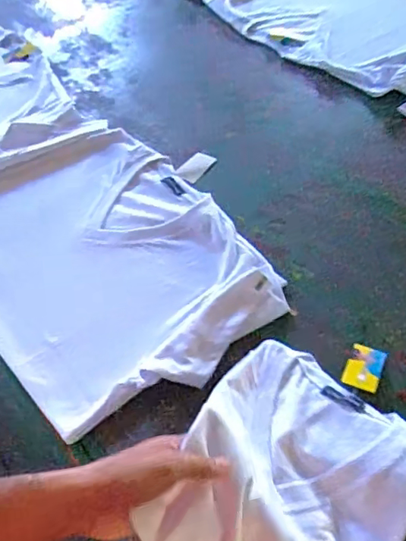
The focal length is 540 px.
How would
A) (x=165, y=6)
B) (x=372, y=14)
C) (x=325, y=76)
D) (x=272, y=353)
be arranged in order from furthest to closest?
(x=165, y=6) > (x=372, y=14) > (x=325, y=76) > (x=272, y=353)

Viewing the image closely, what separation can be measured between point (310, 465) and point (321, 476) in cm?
1.6

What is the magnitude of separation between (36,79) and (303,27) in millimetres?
537

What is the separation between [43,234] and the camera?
0.826 meters

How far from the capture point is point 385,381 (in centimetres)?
61.5

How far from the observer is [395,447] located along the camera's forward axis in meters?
0.541

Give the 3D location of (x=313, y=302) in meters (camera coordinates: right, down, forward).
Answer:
(0.144, 0.043, 0.705)

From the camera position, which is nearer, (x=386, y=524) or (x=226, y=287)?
(x=386, y=524)

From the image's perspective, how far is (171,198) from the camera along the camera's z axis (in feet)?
2.764

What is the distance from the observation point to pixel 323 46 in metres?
1.083

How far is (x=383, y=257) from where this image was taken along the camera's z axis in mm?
744

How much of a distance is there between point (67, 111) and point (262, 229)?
434 millimetres

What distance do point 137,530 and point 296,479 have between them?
0.557ft

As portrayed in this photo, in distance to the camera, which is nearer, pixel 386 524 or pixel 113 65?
pixel 386 524

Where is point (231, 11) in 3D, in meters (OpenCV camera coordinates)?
(0.064, -0.563, 1.223)

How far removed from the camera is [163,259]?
77.8 cm

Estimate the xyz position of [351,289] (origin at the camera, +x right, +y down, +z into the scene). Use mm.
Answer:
(197, 26, 713)

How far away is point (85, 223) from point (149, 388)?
0.314m

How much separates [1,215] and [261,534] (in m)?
0.616

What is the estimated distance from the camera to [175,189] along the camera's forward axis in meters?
0.851

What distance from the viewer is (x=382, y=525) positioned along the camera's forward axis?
0.505 metres

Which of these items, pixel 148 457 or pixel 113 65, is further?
pixel 113 65

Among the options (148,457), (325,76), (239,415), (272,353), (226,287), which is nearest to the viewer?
(148,457)
